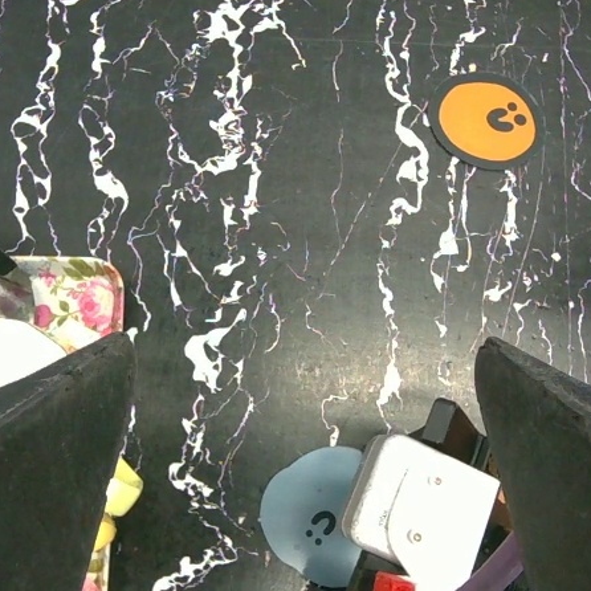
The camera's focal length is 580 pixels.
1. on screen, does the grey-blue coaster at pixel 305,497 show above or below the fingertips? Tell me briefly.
The grey-blue coaster at pixel 305,497 appears below the fingertips in the photo.
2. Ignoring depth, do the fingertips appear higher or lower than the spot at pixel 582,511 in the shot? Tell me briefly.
The fingertips are higher in the shot.
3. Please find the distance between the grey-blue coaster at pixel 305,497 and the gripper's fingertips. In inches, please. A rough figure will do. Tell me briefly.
About 10 inches.
